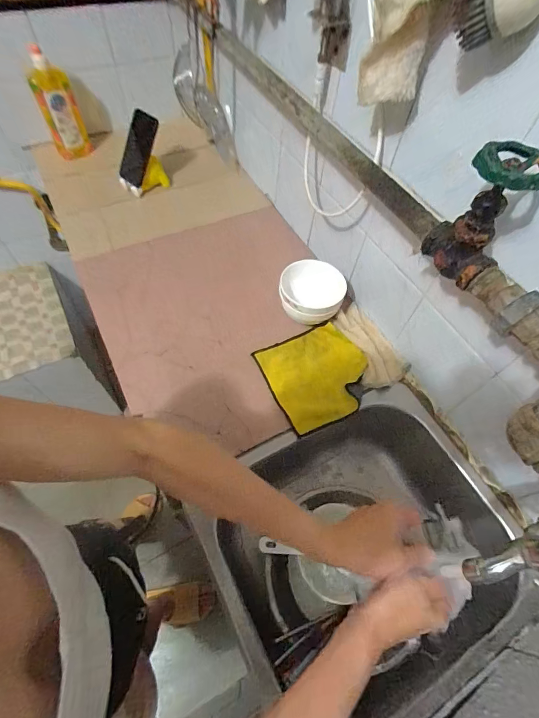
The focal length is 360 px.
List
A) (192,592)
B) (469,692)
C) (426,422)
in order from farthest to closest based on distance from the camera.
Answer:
(192,592)
(426,422)
(469,692)

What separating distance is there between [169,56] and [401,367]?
2.966 feet

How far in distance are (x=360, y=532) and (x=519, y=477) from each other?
327mm

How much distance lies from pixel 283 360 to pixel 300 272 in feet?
0.57

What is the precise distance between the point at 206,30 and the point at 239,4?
0.374ft

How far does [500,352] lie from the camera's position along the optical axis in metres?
0.46

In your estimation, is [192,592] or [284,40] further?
[192,592]

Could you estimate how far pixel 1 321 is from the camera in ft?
3.43

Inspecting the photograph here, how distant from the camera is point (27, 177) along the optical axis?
2.994 ft

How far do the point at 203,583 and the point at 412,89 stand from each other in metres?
1.23

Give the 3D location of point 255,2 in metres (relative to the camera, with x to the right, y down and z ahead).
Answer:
(-0.022, -0.564, 0.568)

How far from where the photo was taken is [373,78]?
1.307ft

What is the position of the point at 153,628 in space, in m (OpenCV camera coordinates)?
(-0.292, 0.678, 0.903)

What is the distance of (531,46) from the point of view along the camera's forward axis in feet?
1.03

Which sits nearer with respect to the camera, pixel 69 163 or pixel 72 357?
pixel 69 163

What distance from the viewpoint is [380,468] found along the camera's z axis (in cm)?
69.1

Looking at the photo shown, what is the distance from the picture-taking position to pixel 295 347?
0.64 metres

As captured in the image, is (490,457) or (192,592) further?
(192,592)

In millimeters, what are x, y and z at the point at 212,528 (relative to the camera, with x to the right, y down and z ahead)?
(-78, 235, 498)

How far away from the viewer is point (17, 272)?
3.711 ft

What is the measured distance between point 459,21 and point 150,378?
1.865ft

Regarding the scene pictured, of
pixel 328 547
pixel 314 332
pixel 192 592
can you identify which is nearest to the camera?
pixel 328 547

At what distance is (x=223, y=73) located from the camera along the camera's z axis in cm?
78.7
